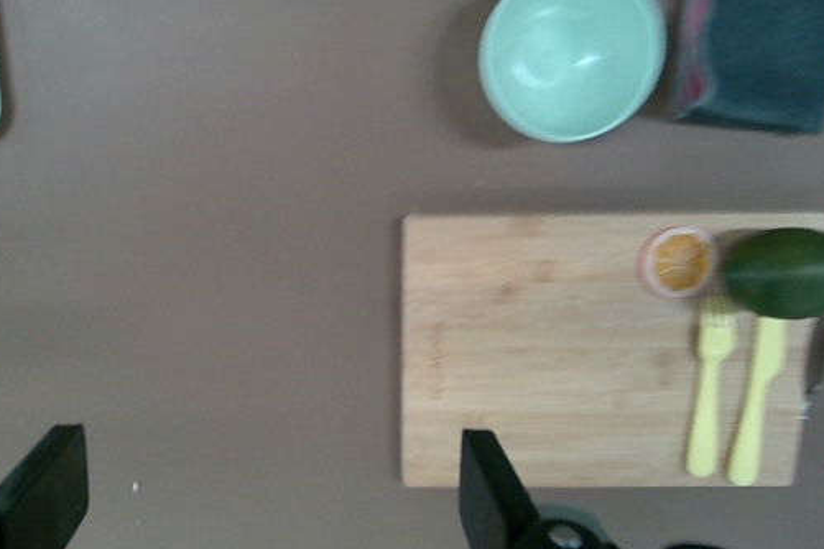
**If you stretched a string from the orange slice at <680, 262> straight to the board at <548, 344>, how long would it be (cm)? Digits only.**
12.0

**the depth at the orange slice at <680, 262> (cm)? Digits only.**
49.5

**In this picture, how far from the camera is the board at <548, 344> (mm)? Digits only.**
517

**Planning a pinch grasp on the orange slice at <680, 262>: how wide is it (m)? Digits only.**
0.059

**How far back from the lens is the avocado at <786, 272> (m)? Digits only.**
0.441

